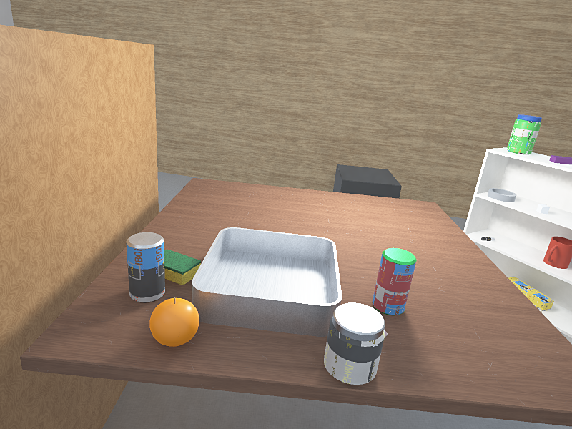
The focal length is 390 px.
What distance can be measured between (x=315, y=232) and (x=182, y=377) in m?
0.618

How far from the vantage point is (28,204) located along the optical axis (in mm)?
782

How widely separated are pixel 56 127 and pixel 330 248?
2.204 ft

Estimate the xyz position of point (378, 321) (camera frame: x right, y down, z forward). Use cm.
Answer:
(14.1, 16.2, 58.7)

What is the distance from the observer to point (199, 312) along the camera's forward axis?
27.34 inches

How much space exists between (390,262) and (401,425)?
0.928 m

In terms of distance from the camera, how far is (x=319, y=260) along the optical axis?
3.122ft

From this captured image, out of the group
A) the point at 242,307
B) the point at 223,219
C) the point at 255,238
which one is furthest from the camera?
the point at 223,219

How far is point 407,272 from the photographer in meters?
0.735

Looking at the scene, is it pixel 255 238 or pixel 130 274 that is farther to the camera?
pixel 255 238

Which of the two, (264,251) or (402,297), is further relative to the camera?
(264,251)

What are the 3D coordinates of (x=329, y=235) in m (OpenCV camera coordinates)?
(0.125, 0.061, 1.112)

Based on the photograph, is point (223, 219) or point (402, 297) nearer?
point (402, 297)

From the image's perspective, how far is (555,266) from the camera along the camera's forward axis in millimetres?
1397

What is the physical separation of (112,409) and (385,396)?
110.4cm

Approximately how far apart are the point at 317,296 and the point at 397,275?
17.1 centimetres

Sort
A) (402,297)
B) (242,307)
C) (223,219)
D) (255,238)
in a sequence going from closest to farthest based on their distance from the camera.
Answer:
1. (242,307)
2. (402,297)
3. (255,238)
4. (223,219)

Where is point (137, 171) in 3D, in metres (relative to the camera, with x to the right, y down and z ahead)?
(-0.507, -0.148, 1.319)

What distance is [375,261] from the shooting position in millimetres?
988

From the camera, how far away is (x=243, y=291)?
0.799 m

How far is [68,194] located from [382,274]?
0.745 m

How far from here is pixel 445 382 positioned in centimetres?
61.6

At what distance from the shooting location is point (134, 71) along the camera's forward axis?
121.1 cm
